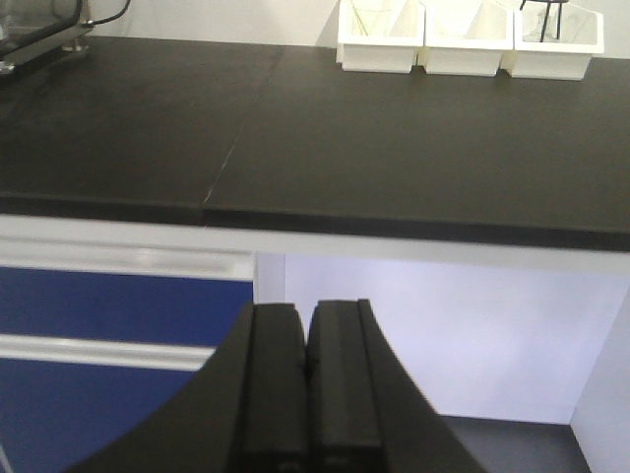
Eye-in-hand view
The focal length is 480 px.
> Estimate, in the real 3D scene, the distance from point [278, 306] to point [315, 164]. I need it in millimetres. Just the number.
457
> Which one is deeper in the image, point [315, 164] or point [455, 234]?
point [315, 164]
> Which sits further from the lens, point [586, 71] or point [238, 244]?
point [586, 71]
> How far from the camera would you say point [278, 306] is? I need it in millimetres. Just the number.
116
> Estimate the distance that separates point [132, 118] and point [586, 71]. I need it in millimetres. Just the number.
789
